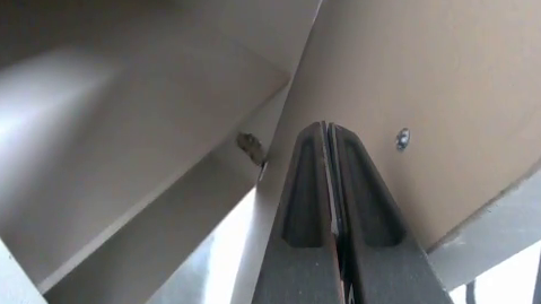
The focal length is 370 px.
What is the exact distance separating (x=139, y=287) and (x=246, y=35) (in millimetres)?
400

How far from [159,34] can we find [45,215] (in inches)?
11.21

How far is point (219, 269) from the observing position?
713 mm

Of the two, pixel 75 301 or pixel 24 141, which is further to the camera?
pixel 75 301

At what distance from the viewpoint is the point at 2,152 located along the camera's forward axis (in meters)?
0.350

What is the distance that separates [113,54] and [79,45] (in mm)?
38

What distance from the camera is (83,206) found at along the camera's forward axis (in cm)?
33.9

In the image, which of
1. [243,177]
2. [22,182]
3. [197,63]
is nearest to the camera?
[22,182]

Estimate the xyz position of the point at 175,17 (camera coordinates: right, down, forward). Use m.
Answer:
(-0.135, -0.193, 0.543)

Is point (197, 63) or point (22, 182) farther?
point (197, 63)

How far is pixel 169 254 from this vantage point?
0.600 metres

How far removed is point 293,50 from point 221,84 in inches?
4.22

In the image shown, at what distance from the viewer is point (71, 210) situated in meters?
0.334

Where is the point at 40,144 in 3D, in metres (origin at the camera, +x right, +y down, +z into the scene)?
(-0.216, -0.007, 0.365)

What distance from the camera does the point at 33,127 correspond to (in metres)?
0.374

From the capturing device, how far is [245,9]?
50.5cm

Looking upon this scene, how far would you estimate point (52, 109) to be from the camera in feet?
1.289
